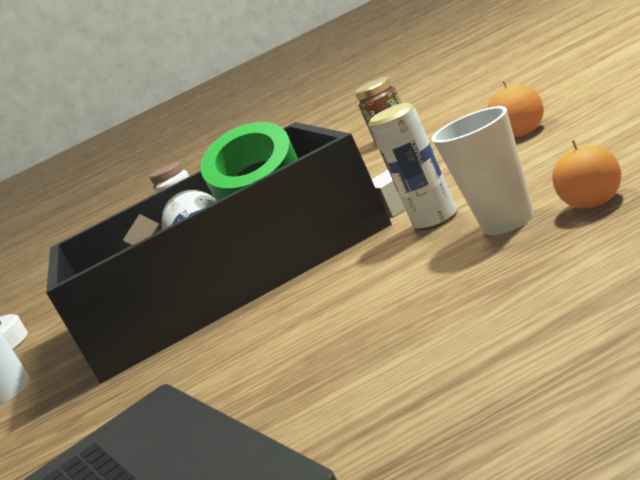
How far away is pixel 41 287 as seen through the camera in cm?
157.0

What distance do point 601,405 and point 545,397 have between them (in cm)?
4.3

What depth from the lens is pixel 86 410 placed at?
913 millimetres

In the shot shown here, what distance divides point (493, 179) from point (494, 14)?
57.60 inches

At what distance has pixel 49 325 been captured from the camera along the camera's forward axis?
129.9cm

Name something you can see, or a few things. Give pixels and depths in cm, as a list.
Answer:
- can [413,166]: 93.1 cm
- cup [487,169]: 82.7 cm

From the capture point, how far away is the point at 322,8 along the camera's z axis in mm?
4347

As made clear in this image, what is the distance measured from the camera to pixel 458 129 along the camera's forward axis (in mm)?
883

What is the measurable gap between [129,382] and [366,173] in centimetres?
35.4

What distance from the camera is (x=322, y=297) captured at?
91.3cm

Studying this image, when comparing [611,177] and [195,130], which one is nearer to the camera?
[611,177]

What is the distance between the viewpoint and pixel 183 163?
217.6cm

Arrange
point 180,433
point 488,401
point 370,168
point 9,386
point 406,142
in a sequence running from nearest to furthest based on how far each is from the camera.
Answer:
1. point 488,401
2. point 180,433
3. point 406,142
4. point 9,386
5. point 370,168

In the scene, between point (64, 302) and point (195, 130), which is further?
point (195, 130)

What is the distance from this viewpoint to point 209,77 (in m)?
4.289

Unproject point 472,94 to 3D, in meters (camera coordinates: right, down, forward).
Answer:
(0.258, -0.246, 1.472)

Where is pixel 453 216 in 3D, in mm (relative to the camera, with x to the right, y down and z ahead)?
(148, -26, 963)

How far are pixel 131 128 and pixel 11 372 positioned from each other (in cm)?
275.5
